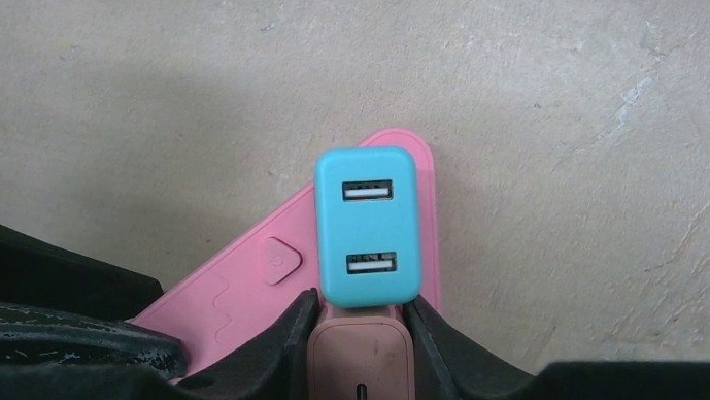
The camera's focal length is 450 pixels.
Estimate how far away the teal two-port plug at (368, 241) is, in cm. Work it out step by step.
Physical span ≈ 3.9 cm
Edges: (363, 148), (373, 305)
Span in the image = sqrt((373 - 363)^2 + (305 - 148)^2) = 157 px
Depth = focal length * physical span / span in the image = 450 * 3.9 / 157 = 11.2 cm
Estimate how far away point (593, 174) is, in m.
0.18
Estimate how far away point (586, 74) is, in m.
0.18
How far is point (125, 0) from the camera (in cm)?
19.7
